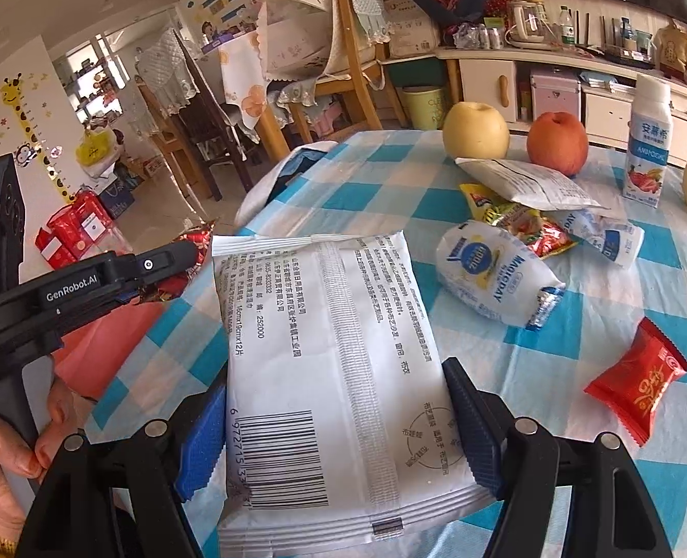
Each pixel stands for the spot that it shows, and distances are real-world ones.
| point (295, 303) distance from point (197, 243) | 4 in |
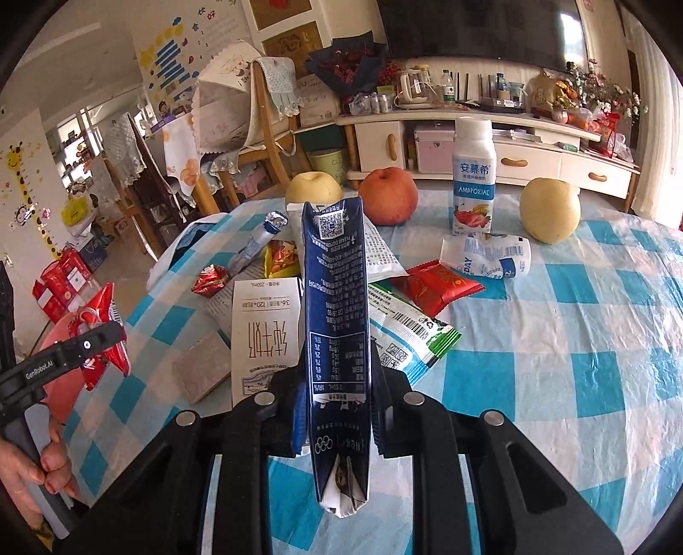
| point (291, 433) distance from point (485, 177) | 10 in |
